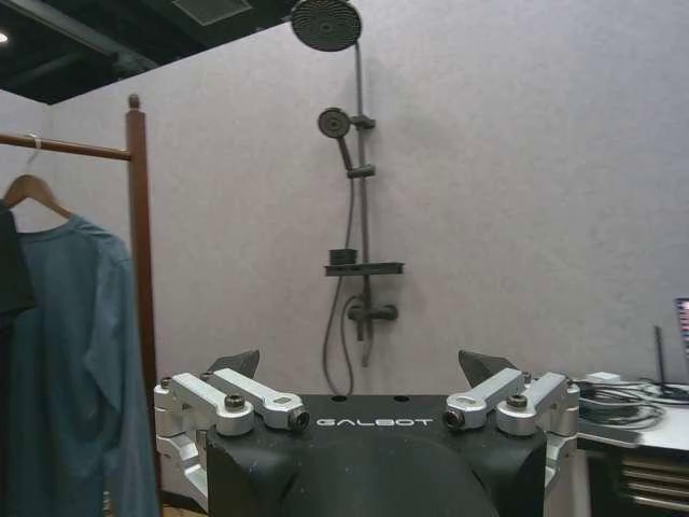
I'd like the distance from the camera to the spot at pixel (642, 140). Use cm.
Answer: Roughly 124.1 cm from the viewpoint.
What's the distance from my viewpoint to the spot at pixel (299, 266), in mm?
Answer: Roughly 1752 mm.
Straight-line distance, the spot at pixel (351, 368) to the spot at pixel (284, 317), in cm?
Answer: Somewhere around 36.2 cm.
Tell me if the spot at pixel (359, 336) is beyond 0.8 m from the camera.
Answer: yes
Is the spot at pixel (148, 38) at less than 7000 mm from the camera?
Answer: yes
